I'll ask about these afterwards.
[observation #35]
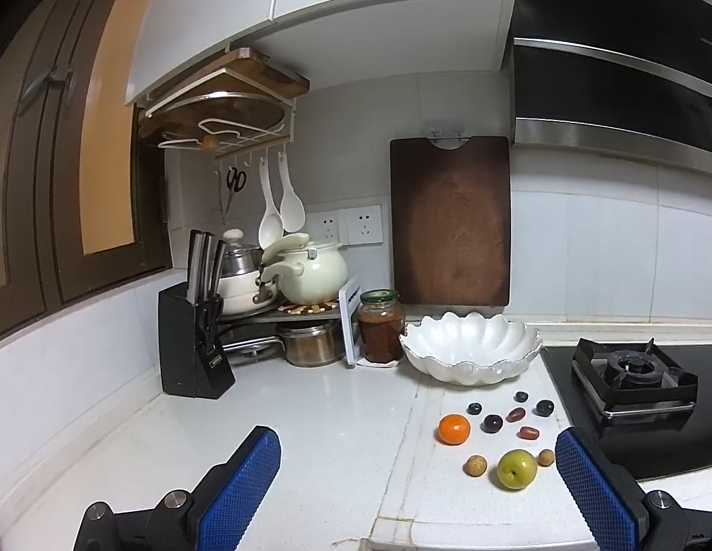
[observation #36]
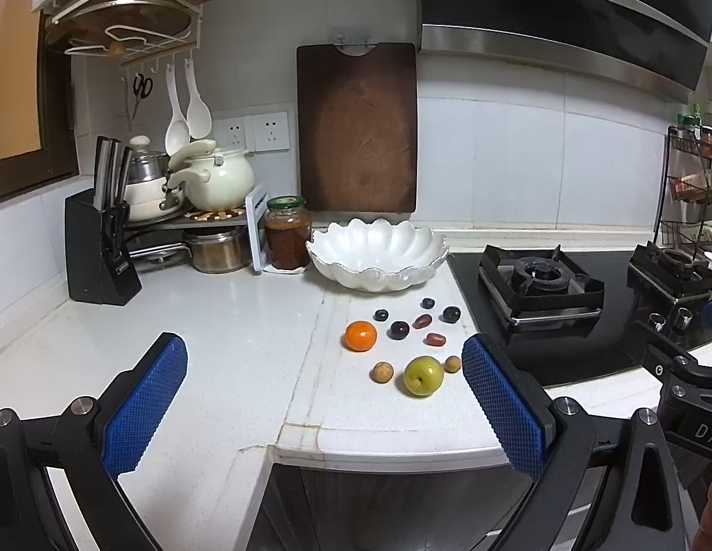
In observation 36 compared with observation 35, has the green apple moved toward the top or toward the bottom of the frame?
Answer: toward the top
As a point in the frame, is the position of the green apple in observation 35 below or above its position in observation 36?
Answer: below
